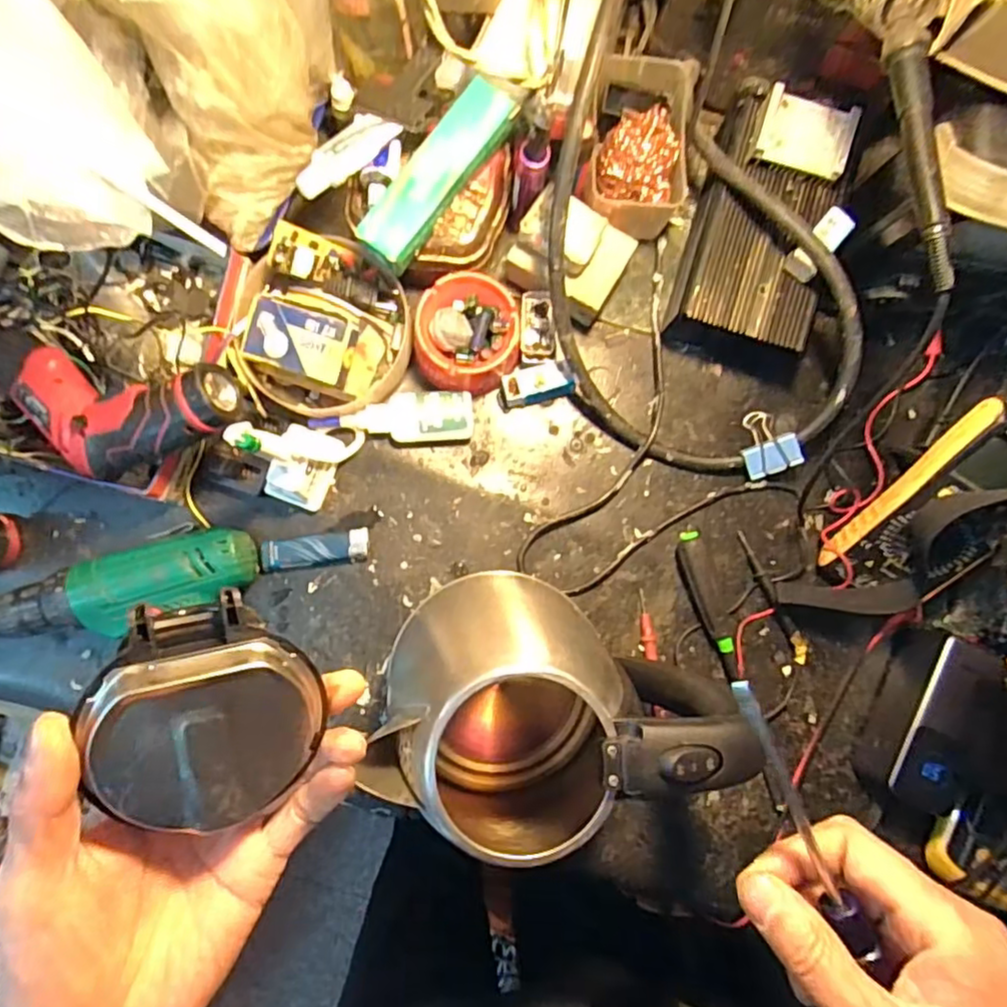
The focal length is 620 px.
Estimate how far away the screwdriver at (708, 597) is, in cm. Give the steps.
Edges: (683, 531), (734, 681)
Real span across the view ≈ 12.7 cm
Span in the image = √((734 - 683)² + (681 - 531)²) = 158 px
Distance = focal length · real span / span in the image = 620 · 12.7 / 158 = 49.8 cm
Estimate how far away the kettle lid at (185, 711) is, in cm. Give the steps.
Edges: (71, 717), (328, 717)
Real span across the view ≈ 9.9 cm
Span in the image = 328 - 71 = 257 px
Distance = focal length · real span / span in the image = 620 · 9.9 / 257 = 23.9 cm
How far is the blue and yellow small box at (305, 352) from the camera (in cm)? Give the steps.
Edges: (244, 325), (385, 367)
Real span across the view ≈ 10.9 cm
Span in the image = √((385 - 244)² + (367 - 325)²) = 147 px
Distance = focal length · real span / span in the image = 620 · 10.9 / 147 = 46.0 cm
